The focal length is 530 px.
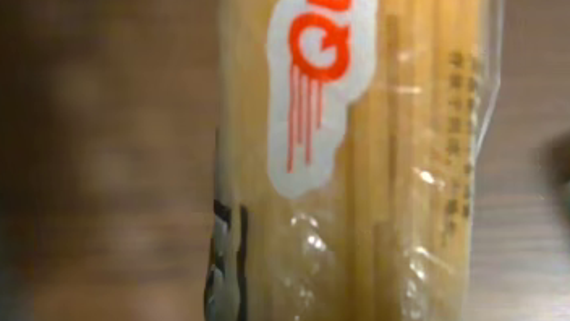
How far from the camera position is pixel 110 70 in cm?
25.0

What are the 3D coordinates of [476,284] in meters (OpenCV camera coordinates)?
(0.096, 0.062, 0.257)

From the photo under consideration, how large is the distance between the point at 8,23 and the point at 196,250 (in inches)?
5.26

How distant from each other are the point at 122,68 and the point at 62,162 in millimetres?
52

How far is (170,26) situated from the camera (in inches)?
9.66

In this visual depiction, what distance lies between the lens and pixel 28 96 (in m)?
0.253

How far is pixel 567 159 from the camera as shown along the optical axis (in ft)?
0.804

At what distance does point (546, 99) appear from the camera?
0.792ft

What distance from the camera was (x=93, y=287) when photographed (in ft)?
0.869

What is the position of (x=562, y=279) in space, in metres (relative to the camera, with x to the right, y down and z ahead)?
(0.140, 0.060, 0.254)

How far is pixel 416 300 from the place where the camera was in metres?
0.061

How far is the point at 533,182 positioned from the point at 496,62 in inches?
2.45

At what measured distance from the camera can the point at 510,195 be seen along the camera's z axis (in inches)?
9.81

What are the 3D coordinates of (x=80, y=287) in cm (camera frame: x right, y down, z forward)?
(-9.6, 6.0, 26.5)

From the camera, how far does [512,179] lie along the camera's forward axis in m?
0.248

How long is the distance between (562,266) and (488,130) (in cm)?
8.0

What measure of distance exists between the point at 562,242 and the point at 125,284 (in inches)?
8.46

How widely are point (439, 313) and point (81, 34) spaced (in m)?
0.229
